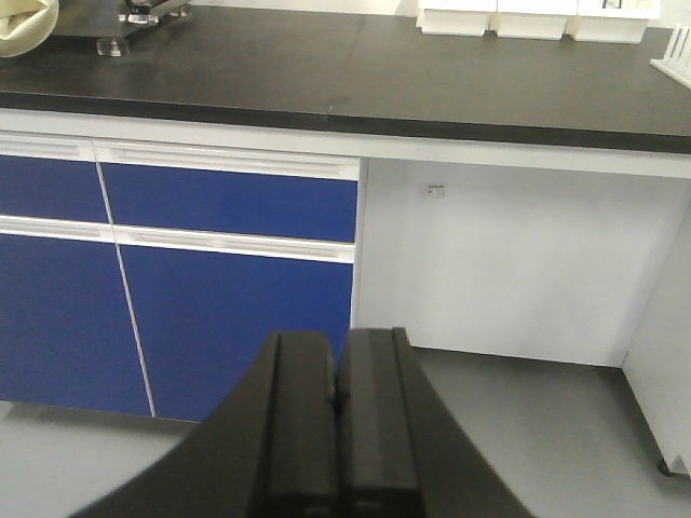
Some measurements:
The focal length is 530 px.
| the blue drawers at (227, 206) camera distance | 82 centimeters |
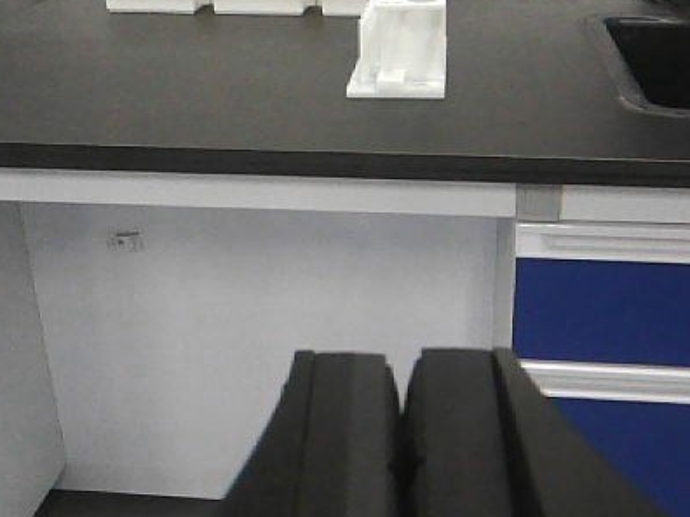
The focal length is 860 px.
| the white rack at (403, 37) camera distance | 84 centimeters |
